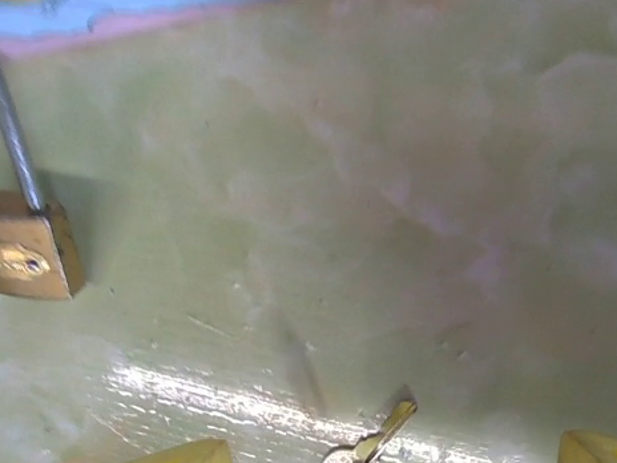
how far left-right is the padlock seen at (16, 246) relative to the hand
Left: 0.095 metres.
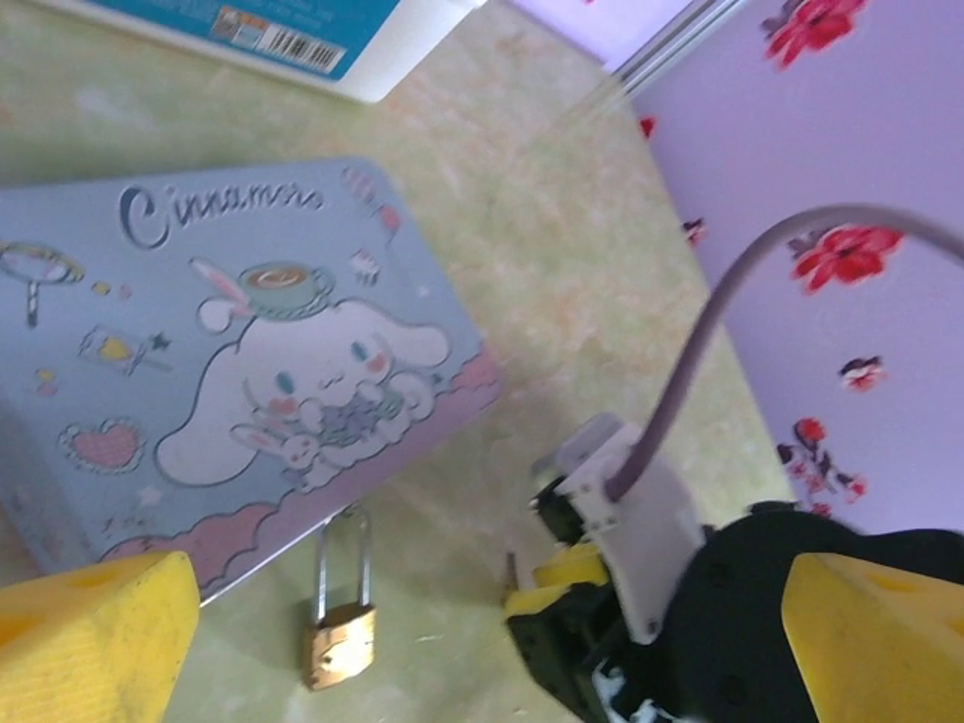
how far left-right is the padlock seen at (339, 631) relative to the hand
Left: 0.059 metres.
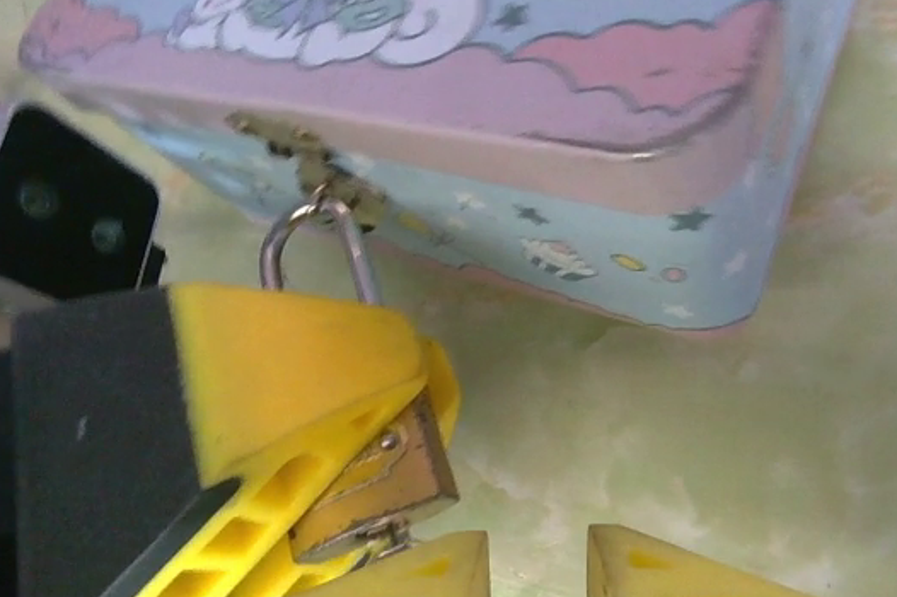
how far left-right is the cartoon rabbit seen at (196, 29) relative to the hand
Left: 0.069 metres.
